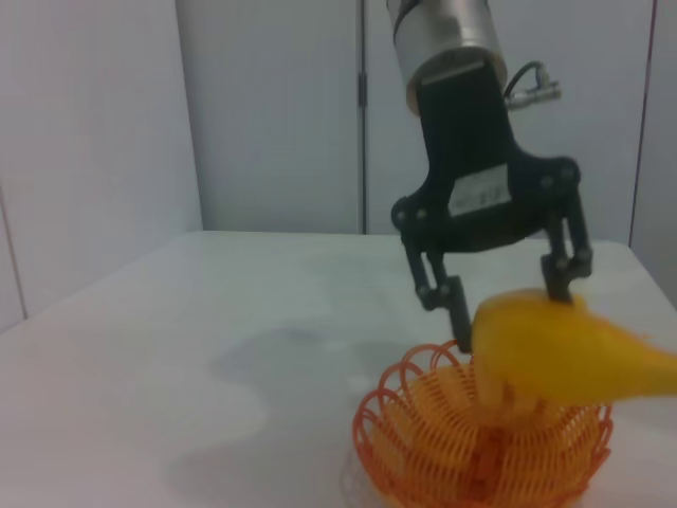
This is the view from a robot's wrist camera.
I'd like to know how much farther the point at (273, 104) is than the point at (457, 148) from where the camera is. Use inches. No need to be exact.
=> 21 inches.
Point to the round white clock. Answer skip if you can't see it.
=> skip
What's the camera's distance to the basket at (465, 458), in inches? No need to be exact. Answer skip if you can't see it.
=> 14 inches.
